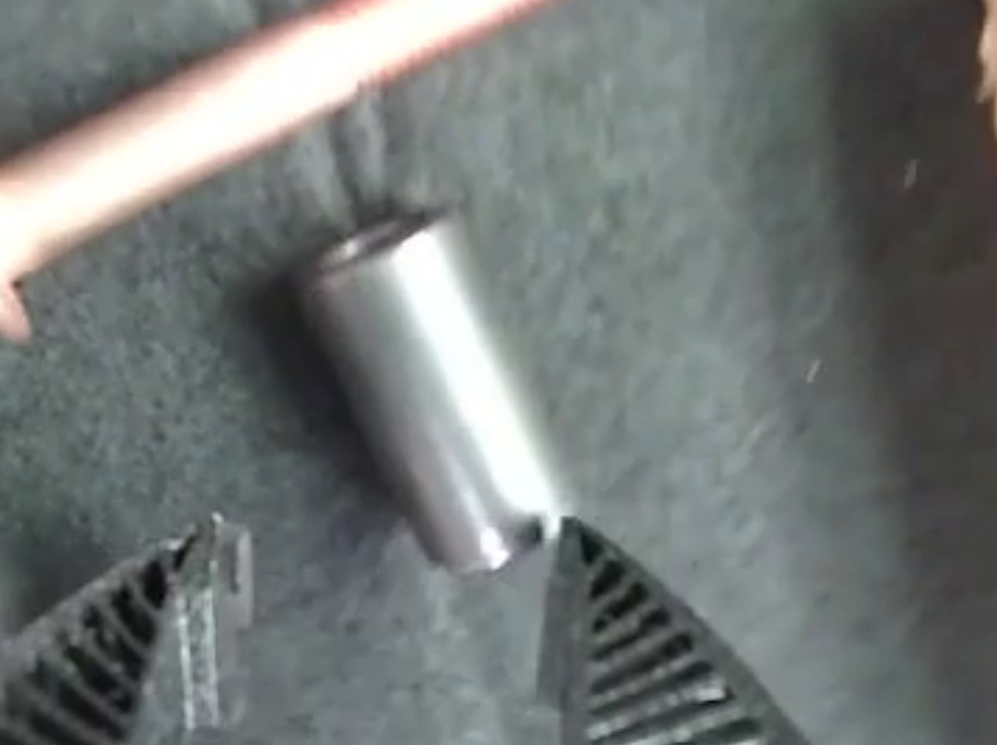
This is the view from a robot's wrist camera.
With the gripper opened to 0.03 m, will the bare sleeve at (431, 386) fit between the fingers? yes
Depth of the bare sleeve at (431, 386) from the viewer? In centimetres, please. 12.2
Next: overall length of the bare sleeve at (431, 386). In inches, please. 1.4
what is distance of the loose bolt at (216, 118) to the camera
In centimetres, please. 11.4
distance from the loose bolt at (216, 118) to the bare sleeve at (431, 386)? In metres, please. 0.032
